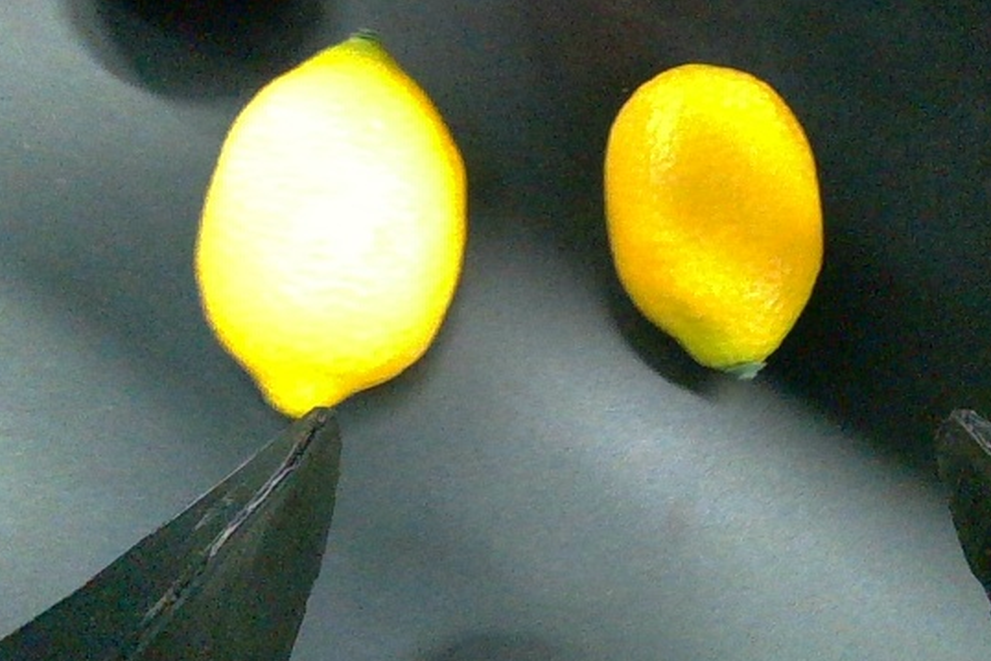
Distance of the lemon near column 334, row 218 from the lens? 15.8 cm
Width of the lemon near column 334, row 218 please. 6.8 cm
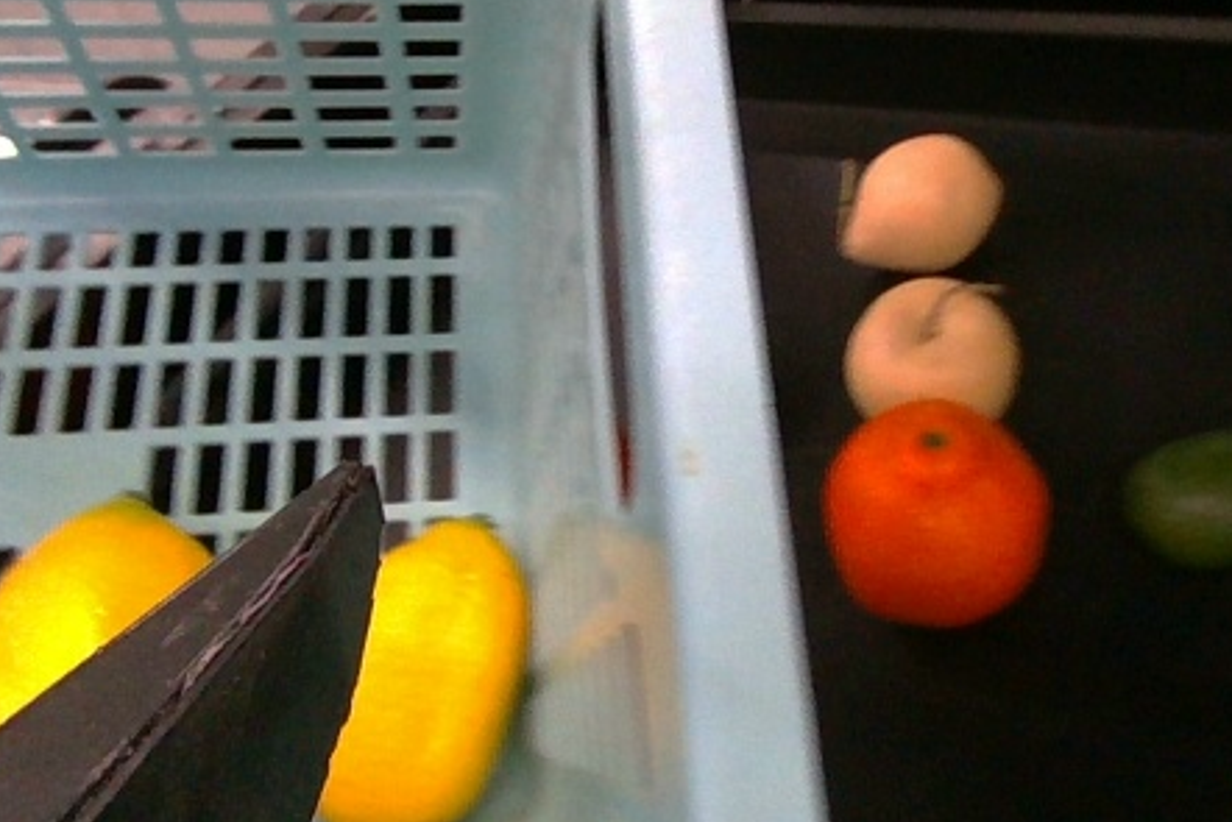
Distance of the orange near column 935, row 497 from the lens? 46.7 cm
Width of the orange near column 935, row 497 please. 9.8 cm
